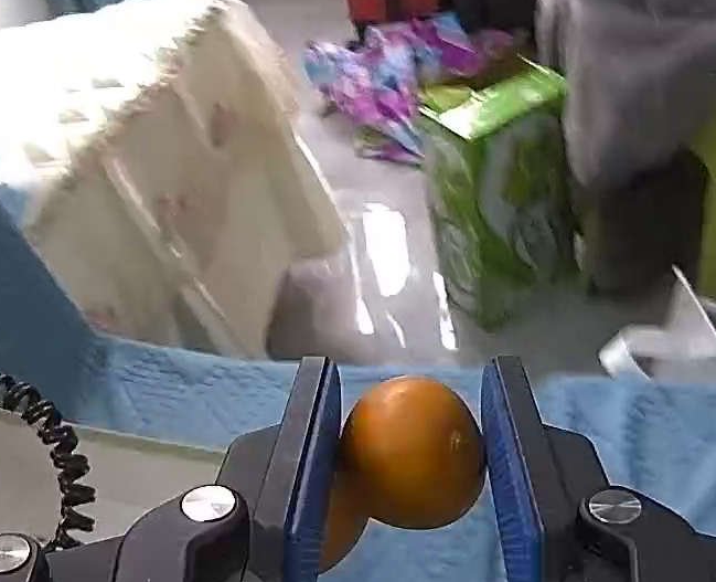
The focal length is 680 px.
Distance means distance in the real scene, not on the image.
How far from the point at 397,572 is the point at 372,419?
0.998ft

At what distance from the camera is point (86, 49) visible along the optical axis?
72.5cm

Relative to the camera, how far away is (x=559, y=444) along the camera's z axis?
0.311 feet

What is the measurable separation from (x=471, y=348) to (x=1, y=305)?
70.6 cm

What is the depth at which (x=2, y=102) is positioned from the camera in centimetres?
66.7

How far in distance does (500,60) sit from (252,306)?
0.47m

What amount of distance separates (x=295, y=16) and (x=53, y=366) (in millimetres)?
1810

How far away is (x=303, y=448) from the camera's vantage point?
3.80 inches

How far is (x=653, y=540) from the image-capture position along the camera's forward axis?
2.80 inches

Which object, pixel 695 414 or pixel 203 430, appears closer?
pixel 695 414

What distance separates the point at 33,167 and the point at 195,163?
0.23m

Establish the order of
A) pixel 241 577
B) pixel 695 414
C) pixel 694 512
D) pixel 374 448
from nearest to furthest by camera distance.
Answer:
pixel 241 577, pixel 374 448, pixel 694 512, pixel 695 414

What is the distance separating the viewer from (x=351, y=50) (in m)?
1.58

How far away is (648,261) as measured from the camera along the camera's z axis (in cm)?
93.5

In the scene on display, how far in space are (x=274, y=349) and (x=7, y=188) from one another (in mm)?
661

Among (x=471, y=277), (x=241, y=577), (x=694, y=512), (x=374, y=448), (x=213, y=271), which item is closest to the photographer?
(x=241, y=577)

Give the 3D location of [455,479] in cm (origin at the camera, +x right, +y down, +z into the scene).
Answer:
(1.6, 3.2, 11.2)

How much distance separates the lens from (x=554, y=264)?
100.2 cm

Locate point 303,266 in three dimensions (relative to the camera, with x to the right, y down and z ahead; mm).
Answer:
(-97, -43, 1219)

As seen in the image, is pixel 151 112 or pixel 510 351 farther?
pixel 510 351

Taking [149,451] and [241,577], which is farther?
[149,451]

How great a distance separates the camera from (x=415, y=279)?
1.14 metres

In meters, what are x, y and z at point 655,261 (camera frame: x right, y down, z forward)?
(0.440, -0.036, 0.940)
